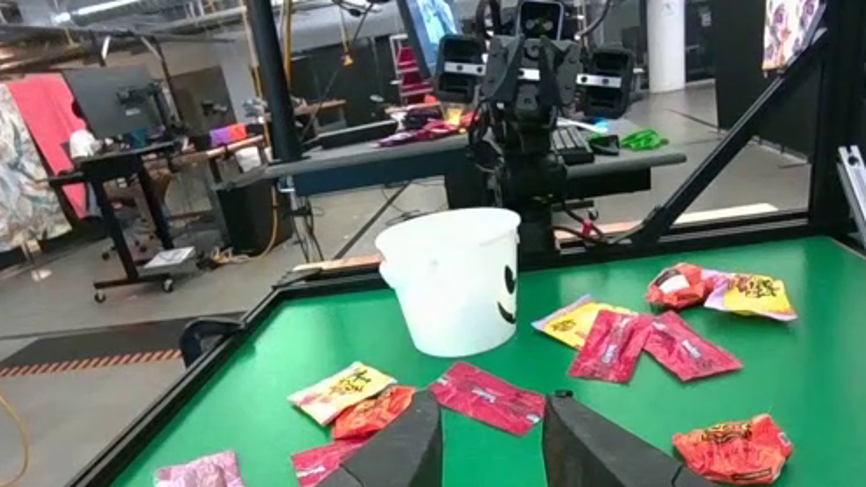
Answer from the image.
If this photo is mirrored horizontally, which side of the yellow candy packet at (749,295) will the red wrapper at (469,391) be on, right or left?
right
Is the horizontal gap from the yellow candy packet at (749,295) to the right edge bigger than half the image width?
no
